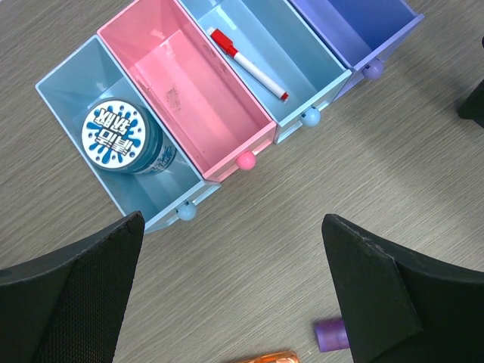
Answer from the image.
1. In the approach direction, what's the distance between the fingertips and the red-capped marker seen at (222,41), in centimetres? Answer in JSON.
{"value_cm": 23.2}
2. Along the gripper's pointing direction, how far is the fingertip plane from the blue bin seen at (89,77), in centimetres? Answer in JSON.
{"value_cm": 18.8}
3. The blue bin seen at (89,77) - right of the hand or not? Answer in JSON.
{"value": false}
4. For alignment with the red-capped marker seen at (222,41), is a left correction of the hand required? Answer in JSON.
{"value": true}
